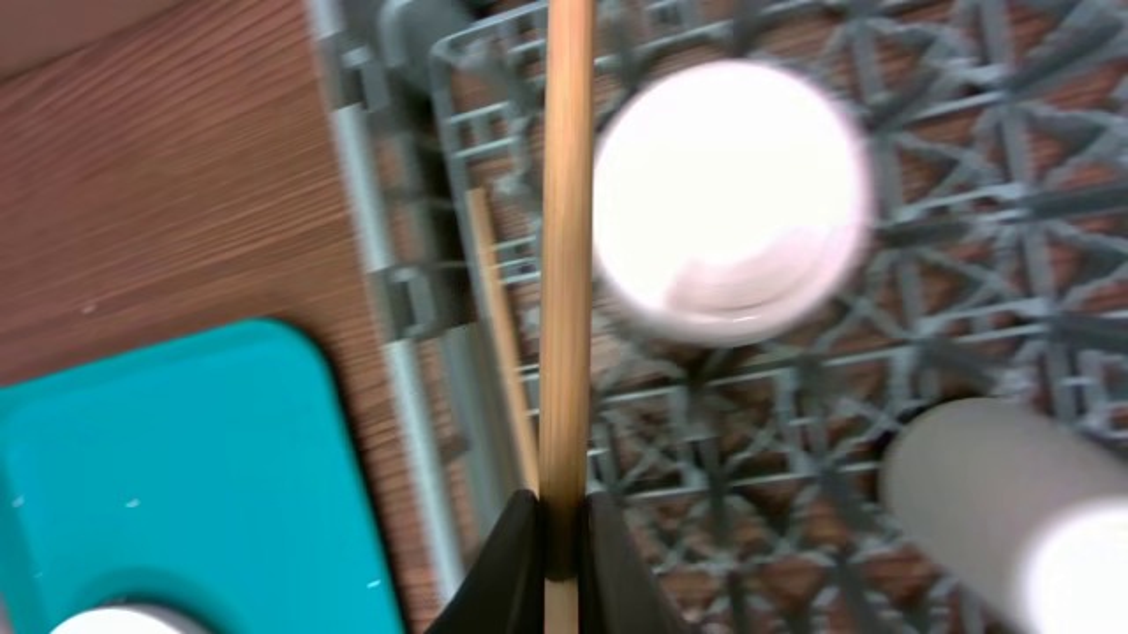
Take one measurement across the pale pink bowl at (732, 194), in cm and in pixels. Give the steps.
True size ≈ 10.1 cm
Edge pixels: (734, 60), (734, 346)
Size in pixels = 346 - 60 = 286 px
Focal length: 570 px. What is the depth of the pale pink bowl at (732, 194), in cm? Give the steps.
Distance = focal length × true size / size in pixels = 570 × 10.1 / 286 = 20.1 cm
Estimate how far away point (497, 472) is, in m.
0.281
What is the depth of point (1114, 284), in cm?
24.9
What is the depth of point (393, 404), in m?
0.340
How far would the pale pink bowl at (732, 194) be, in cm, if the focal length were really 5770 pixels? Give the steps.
Distance = focal length × true size / size in pixels = 5770 × 10.1 / 286 = 203.8 cm
